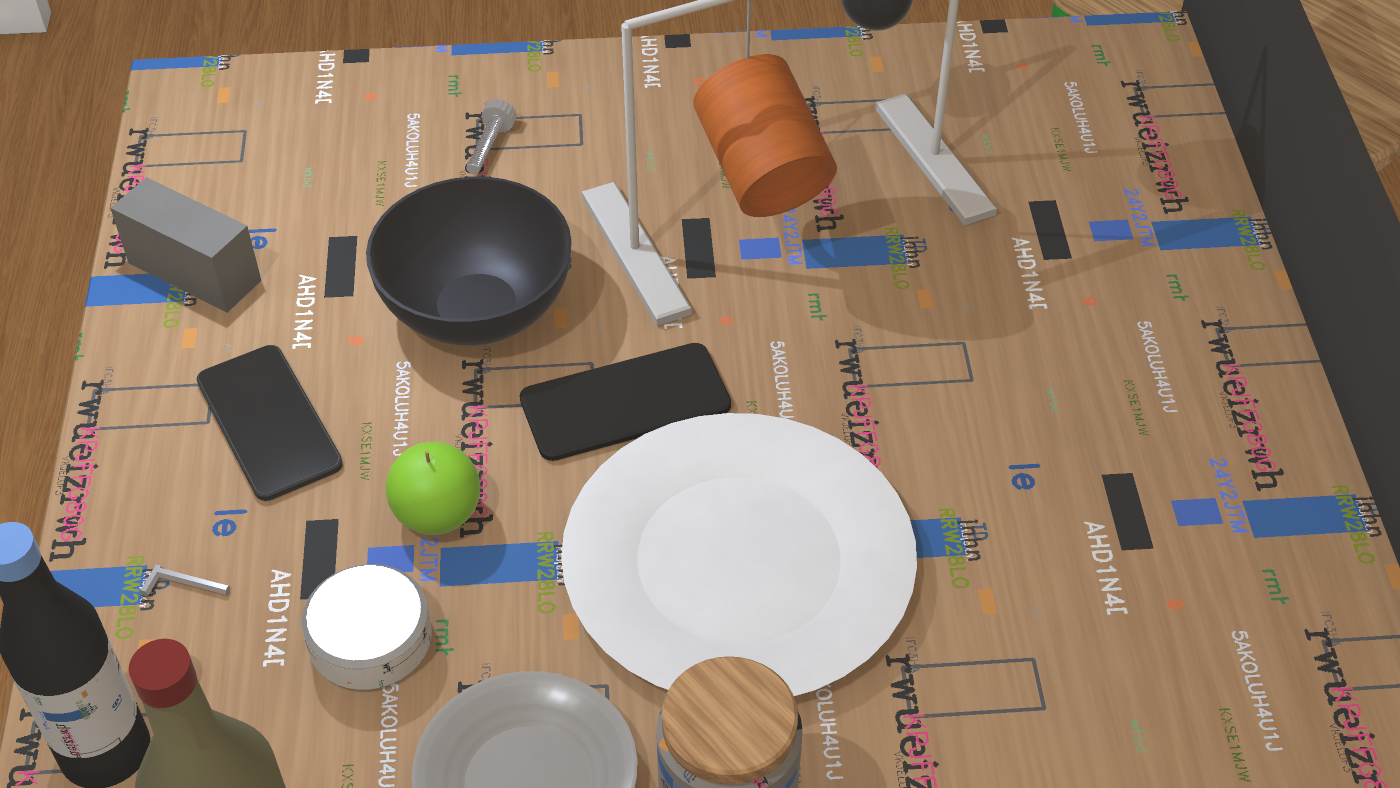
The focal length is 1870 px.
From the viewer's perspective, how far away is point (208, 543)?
1350 millimetres

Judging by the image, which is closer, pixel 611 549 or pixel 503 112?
pixel 611 549

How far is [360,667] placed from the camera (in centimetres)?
124.5

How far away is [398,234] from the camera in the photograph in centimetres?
149.3

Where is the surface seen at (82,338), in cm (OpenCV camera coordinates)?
(-48.8, -4.4, 148.0)

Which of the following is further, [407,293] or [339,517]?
[407,293]

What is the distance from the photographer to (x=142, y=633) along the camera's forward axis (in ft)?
4.266

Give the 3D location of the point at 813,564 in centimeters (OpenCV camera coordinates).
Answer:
(8.1, 12.1, 133.3)

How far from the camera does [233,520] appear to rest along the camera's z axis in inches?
53.68

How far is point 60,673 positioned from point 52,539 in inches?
10.04

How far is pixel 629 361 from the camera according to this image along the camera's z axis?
4.765 feet

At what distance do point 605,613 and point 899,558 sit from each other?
8.33 inches

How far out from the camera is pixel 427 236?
59.56 inches

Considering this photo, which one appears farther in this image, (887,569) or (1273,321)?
(1273,321)

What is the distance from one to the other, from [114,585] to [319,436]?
0.601 ft

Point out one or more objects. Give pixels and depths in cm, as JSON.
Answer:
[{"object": "bolt", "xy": [494, 123], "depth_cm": 161.5}, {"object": "bowl", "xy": [470, 259], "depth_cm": 152.5}]

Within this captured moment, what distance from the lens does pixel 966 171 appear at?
158.7cm

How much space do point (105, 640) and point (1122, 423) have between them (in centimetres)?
74.9
